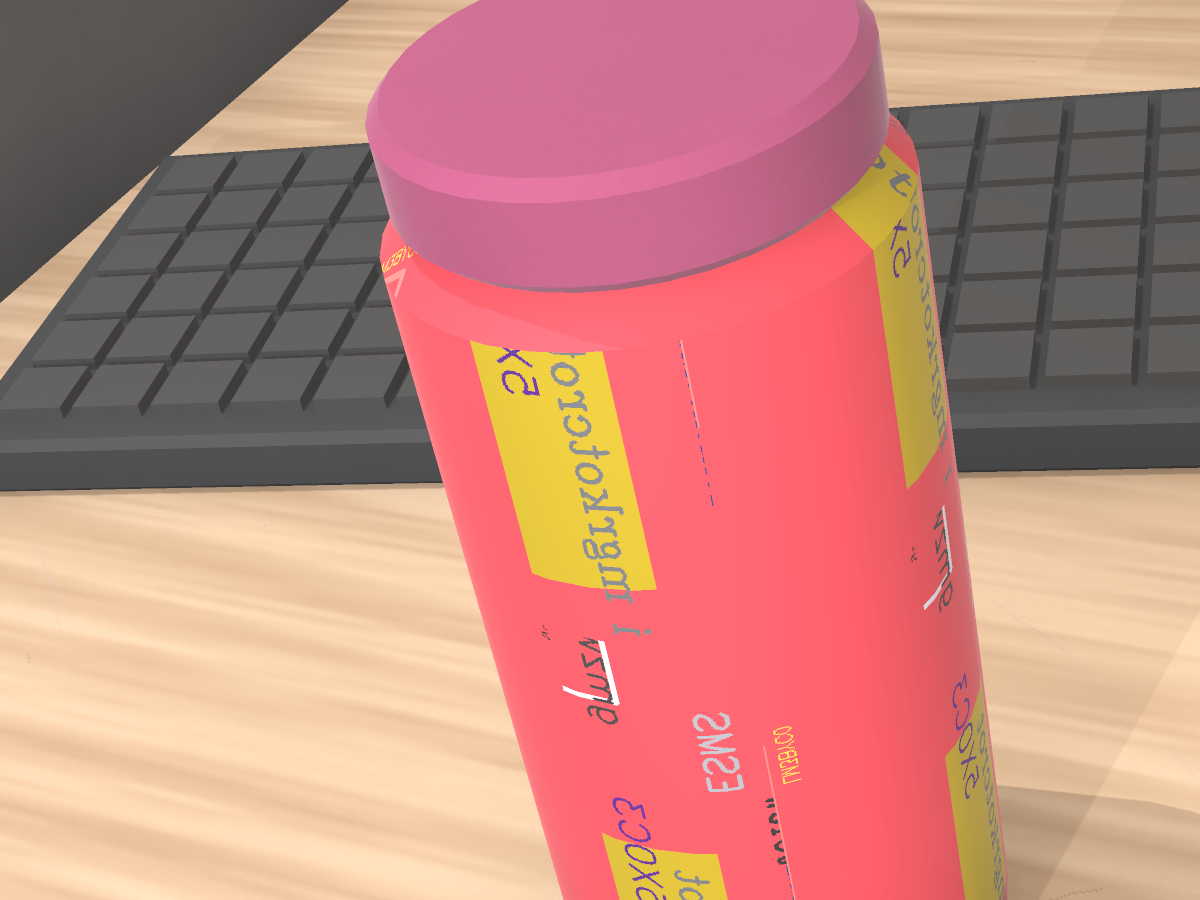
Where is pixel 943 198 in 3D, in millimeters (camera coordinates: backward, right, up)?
(-492, 75, 55)

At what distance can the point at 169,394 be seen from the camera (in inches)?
19.18

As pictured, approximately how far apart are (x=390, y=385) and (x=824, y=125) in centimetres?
23.4

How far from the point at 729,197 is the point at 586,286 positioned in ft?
0.06

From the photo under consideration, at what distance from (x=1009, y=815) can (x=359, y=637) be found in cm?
13.4

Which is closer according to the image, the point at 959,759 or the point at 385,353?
the point at 959,759

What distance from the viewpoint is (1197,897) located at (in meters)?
0.34

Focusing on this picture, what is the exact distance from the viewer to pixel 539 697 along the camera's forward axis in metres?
0.30

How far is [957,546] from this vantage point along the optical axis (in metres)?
0.30

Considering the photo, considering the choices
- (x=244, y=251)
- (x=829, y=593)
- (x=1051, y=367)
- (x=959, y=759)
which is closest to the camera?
(x=829, y=593)

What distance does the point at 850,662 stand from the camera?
28.5 cm

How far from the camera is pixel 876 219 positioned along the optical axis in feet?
0.86

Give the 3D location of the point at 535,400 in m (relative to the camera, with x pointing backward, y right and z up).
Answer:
(-0.261, -0.007, 0.006)

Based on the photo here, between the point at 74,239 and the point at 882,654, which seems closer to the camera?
the point at 882,654

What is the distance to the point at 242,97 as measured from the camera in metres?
0.65

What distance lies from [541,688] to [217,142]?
1.191 feet

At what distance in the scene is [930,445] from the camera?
11.16 inches

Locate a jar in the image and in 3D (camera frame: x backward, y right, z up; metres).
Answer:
[697,441], at (-0.260, 0.011, 0.001)
